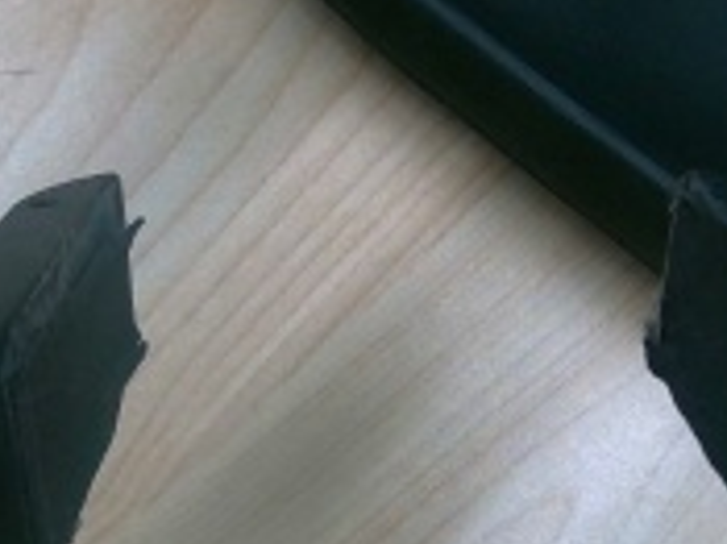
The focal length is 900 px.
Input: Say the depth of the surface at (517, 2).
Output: About 15.0 cm.
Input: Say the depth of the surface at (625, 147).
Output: About 14.2 cm.
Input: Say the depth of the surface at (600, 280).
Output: About 16.6 cm.
